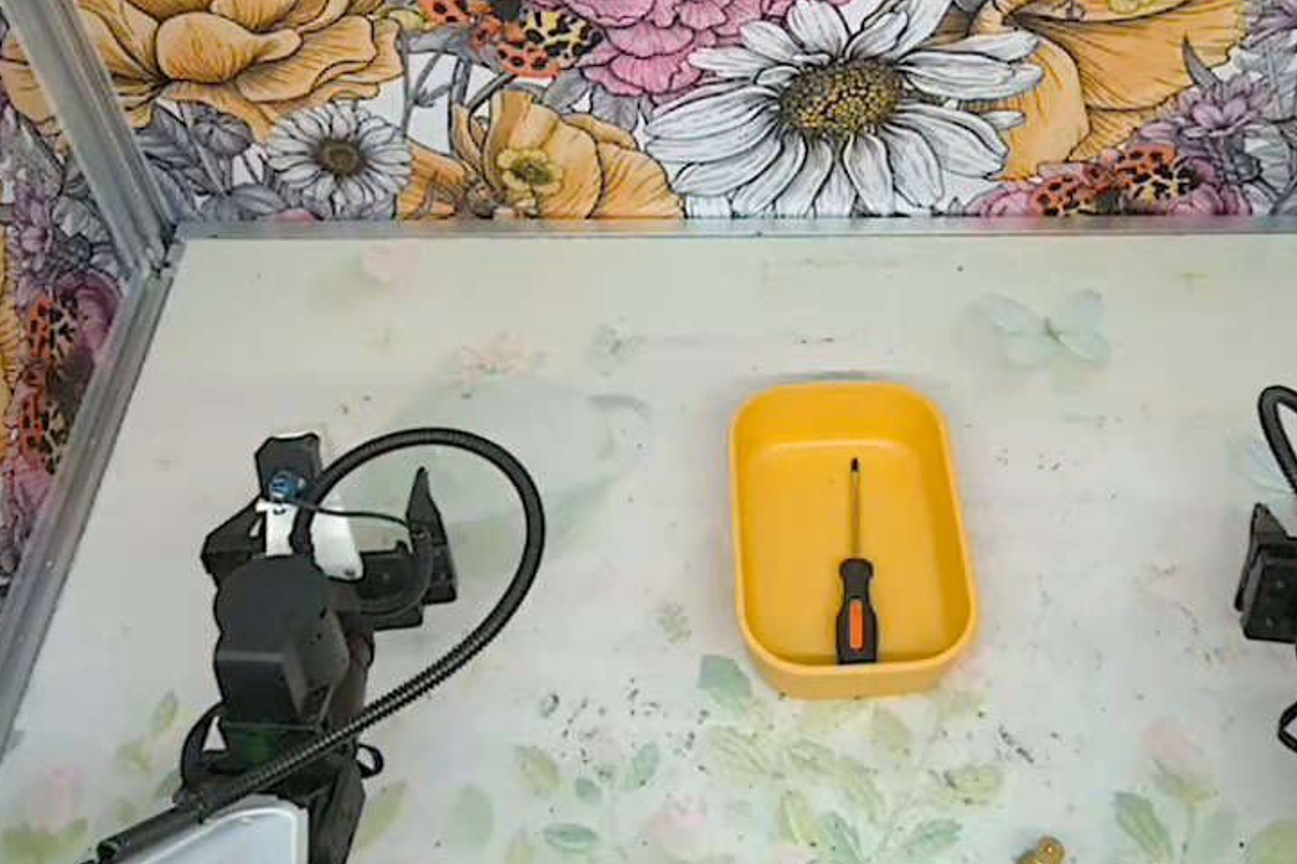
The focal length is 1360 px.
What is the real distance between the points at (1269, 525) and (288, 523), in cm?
60.6
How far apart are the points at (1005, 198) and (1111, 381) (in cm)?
21.9
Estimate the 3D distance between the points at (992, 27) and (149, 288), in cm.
79.1
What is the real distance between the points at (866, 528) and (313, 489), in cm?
43.9
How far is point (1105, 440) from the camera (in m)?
1.09
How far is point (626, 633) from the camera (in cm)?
98.3
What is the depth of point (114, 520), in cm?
105.7
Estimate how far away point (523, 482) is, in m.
0.72
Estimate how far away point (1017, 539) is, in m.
1.02
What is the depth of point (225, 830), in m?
0.60
